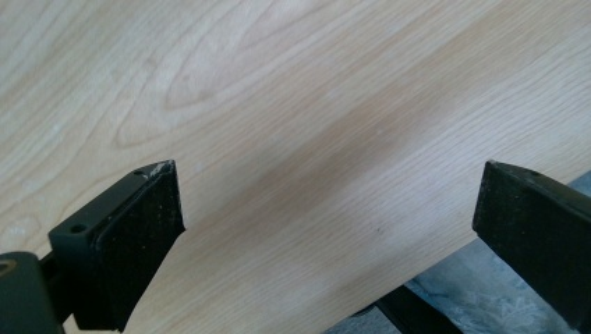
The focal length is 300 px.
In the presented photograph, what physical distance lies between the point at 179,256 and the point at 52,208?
6.1 centimetres

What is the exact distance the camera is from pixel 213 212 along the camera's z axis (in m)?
0.133

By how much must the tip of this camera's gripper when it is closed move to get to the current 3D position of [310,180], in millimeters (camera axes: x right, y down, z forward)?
(-4, 4, 16)

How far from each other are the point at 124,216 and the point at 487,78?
131mm

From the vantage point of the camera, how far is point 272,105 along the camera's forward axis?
0.122m

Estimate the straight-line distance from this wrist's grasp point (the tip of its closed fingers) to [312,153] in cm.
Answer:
1.6

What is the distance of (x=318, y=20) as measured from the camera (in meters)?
0.115

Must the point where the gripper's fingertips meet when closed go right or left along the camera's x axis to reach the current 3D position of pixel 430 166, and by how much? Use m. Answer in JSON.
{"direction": "right", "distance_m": 0.046}

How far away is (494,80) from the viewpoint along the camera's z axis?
117 millimetres

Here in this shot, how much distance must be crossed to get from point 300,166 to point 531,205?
0.078m

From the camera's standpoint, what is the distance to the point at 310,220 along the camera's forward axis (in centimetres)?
13.2

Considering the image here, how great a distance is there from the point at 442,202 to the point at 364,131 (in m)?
0.045

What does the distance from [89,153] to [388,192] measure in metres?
0.128

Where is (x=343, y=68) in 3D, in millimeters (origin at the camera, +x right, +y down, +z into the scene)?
(19, -38, 118)

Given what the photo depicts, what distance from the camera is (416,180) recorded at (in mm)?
126

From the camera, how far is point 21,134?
0.420 ft

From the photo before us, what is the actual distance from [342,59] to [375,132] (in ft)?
0.105

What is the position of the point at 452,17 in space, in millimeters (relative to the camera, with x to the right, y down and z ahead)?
(59, -56, 113)

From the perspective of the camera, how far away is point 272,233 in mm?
134

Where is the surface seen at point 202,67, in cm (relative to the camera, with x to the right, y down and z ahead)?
(-3.7, -4.0, 12.0)

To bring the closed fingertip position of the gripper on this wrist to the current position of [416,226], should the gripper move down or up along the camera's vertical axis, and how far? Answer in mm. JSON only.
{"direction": "down", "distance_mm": 24}

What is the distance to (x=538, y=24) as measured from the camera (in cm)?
11.2

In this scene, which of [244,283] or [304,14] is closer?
[304,14]
